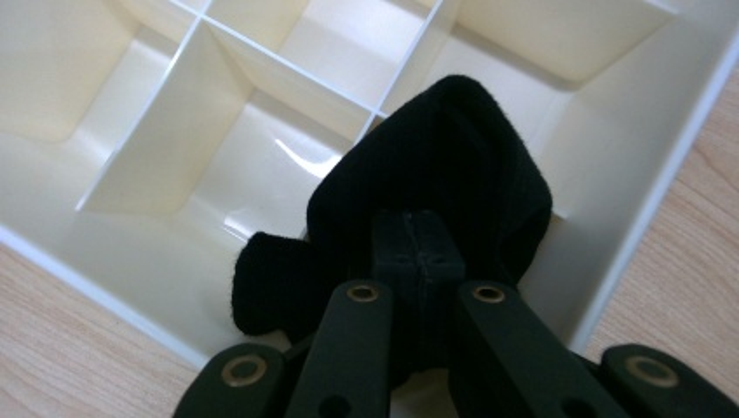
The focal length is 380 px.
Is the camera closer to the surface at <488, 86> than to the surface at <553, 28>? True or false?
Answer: False
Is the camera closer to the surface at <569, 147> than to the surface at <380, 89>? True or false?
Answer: True
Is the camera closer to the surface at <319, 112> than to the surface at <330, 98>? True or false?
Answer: False
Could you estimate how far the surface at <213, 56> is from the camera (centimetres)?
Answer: Approx. 11.8 centimetres
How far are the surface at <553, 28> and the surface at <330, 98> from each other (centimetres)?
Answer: Approx. 8.0 centimetres
